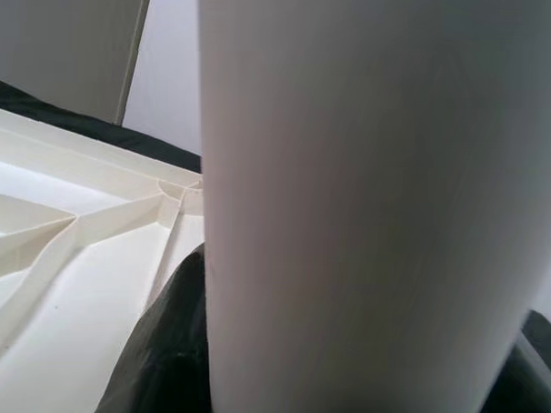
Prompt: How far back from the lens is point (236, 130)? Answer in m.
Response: 0.049 m or so.

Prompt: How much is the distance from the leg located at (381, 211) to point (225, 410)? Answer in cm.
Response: roughly 4.2 cm

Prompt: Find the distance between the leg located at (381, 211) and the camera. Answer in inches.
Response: It's roughly 1.8 in from the lens.

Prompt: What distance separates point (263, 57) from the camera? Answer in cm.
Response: I'd estimate 4.5 cm.

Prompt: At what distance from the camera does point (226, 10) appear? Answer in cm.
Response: About 4.6 cm from the camera.

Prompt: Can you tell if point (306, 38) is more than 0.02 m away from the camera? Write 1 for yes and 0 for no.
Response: 1

